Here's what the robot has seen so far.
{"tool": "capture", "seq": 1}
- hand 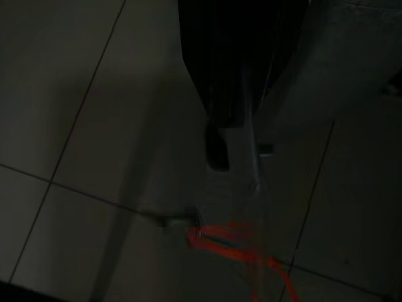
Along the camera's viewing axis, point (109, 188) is 26 inches out.
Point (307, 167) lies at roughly 25 inches from the camera.
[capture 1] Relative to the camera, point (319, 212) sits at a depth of 25 inches.
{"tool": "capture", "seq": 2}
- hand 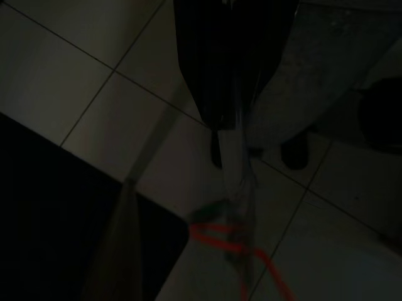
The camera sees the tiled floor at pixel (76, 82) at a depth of 27 inches.
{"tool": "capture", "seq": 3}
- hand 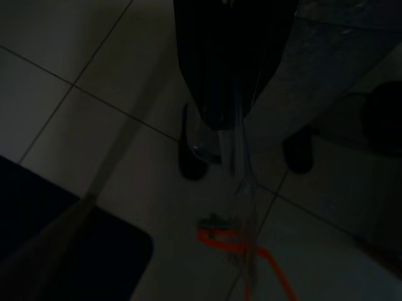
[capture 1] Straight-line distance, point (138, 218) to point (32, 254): 11 inches.
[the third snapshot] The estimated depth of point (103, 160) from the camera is 25 inches.
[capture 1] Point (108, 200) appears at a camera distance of 26 inches.
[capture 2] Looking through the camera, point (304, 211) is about 26 inches away.
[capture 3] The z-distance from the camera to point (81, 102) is 26 inches.
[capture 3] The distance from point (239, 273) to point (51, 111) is 24 inches.
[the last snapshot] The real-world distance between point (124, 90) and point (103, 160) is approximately 7 inches.
